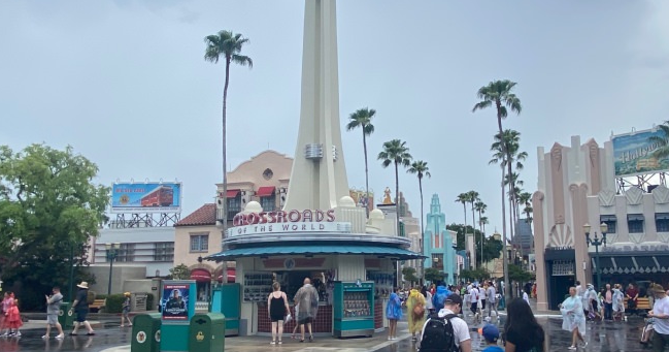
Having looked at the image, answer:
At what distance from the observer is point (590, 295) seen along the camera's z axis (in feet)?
78.1

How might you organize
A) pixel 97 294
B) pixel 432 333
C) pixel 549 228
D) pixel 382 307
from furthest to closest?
pixel 97 294 > pixel 549 228 > pixel 382 307 > pixel 432 333

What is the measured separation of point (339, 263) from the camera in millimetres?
18629

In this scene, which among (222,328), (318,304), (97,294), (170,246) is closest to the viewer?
(222,328)

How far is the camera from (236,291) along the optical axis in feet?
63.9

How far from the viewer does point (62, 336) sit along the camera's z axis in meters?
18.6

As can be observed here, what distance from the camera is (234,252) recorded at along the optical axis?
63.0 ft

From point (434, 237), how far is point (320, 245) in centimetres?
5473

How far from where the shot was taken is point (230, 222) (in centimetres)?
4640

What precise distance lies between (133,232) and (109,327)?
1198 inches

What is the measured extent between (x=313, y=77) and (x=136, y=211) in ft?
139

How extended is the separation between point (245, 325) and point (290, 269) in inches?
94.3

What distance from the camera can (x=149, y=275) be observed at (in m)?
50.8

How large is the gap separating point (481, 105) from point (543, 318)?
15.2 m

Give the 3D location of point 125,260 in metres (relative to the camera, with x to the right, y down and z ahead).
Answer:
(-19.01, 7.80, 53.93)

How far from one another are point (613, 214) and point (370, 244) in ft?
75.2

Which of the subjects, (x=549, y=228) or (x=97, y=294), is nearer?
(x=549, y=228)

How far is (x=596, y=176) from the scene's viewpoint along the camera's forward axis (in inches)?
1473

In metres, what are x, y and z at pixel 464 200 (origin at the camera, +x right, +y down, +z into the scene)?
(17.21, 3.28, 74.57)

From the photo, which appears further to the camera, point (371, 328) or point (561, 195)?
point (561, 195)

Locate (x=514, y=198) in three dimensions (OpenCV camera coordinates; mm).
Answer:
(19774, 2479, 61371)

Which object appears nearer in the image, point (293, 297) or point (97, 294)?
point (293, 297)

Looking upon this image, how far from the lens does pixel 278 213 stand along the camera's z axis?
19.5 m
